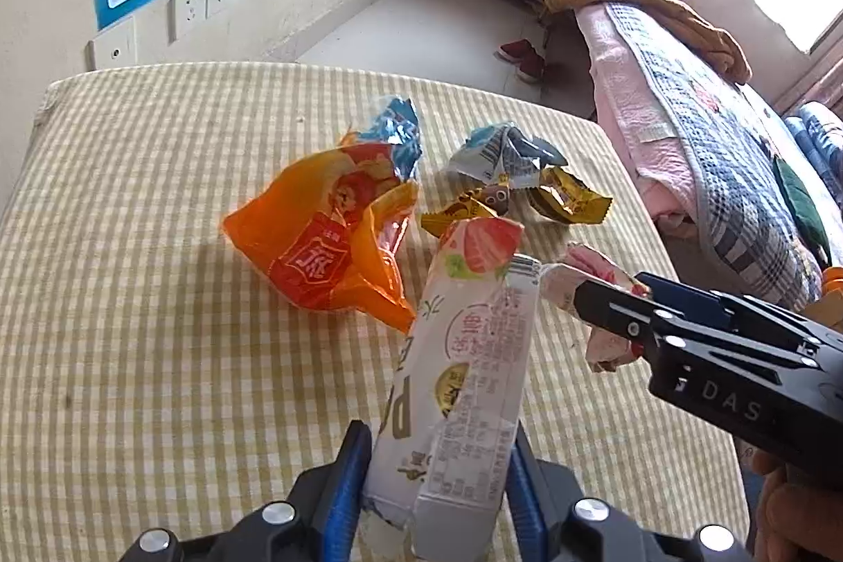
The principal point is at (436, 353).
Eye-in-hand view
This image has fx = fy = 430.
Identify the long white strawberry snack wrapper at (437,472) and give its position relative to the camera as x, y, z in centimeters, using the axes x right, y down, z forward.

(0.0, 3.5, 9.5)

